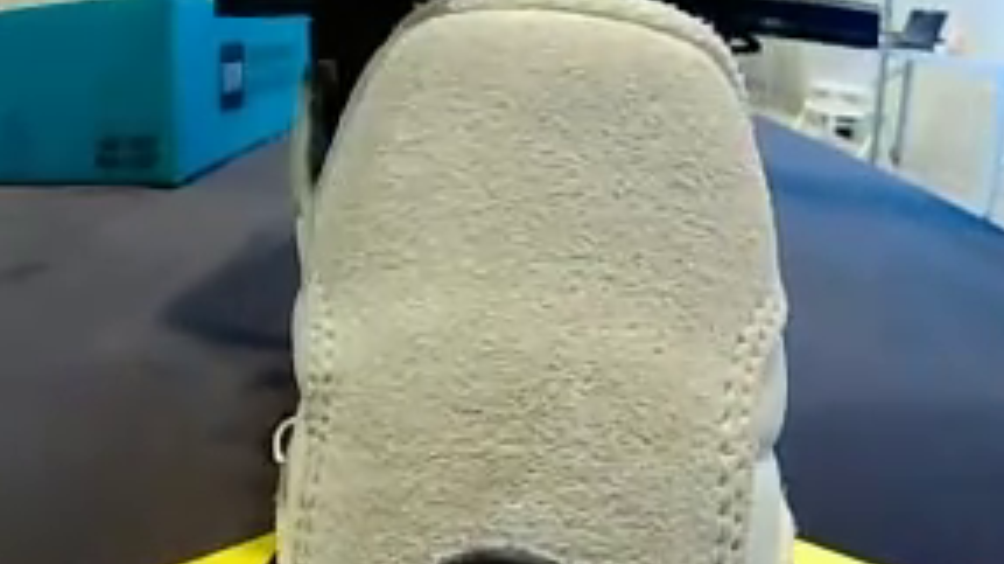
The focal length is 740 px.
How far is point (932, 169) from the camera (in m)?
3.867
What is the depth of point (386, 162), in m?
0.090
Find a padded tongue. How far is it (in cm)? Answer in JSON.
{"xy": [536, 320], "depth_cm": 8.5}
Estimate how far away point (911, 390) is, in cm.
25.5
